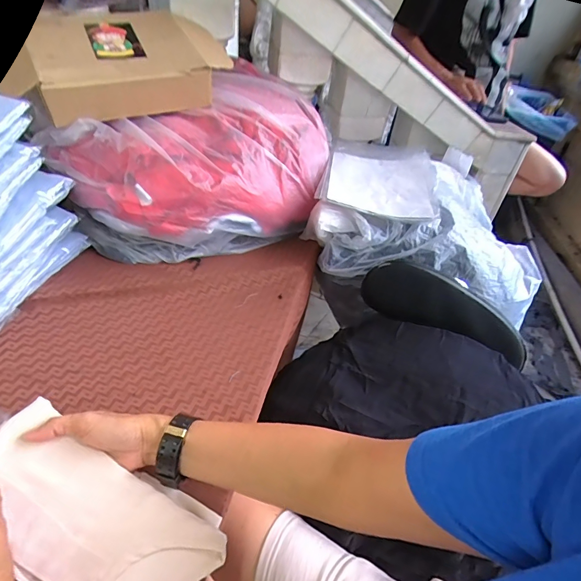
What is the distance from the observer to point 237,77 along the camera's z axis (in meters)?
0.79

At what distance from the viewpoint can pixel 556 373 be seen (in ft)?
4.88

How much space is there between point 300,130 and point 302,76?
0.849 feet

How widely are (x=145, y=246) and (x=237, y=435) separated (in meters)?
0.44

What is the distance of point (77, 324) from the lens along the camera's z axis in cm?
61.5

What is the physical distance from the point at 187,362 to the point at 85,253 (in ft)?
1.07

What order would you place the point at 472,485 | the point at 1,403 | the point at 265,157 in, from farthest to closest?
the point at 265,157
the point at 1,403
the point at 472,485

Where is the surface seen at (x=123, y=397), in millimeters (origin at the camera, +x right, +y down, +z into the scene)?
(-237, 152, 528)

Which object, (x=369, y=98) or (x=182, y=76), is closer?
(x=182, y=76)

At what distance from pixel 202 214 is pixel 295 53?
491mm

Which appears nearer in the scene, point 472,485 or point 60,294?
point 472,485

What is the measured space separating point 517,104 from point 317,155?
1.80 meters

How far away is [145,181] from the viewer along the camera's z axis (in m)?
0.60

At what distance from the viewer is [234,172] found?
644 mm

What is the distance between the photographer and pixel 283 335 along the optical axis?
656 mm

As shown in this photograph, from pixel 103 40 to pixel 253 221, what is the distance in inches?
15.40

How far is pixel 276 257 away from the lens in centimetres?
77.9

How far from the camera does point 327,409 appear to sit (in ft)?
1.87

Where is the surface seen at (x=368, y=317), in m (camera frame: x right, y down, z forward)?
(0.157, 0.054, 0.748)

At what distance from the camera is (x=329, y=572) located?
0.46m

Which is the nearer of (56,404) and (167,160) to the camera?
(56,404)

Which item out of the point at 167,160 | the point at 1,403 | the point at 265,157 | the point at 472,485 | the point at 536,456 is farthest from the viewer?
the point at 265,157

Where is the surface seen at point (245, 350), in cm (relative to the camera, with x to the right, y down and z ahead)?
(-7.4, 9.9, 61.0)
